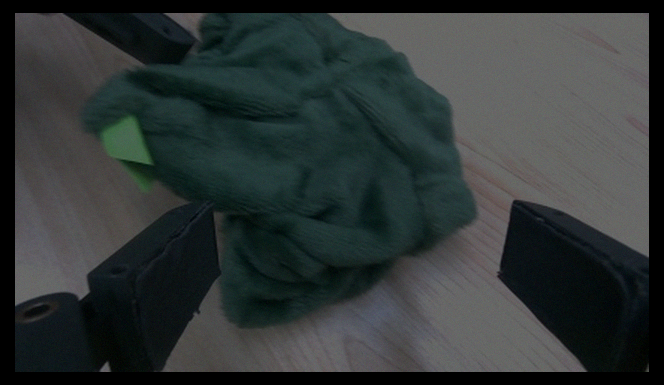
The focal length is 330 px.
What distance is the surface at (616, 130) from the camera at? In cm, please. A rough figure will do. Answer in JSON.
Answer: {"estimate_cm": 20}
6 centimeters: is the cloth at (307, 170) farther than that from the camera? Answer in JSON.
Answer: {"estimate": true}
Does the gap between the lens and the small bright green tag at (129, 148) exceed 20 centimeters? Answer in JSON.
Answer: {"estimate": false}
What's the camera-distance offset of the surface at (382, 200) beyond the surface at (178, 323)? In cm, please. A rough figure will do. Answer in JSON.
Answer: {"estimate_cm": 5}
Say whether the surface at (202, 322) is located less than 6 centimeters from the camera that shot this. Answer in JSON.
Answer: {"estimate": false}
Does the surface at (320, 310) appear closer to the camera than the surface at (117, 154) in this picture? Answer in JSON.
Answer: {"estimate": false}
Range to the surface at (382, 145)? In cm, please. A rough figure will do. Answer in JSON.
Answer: {"estimate_cm": 13}
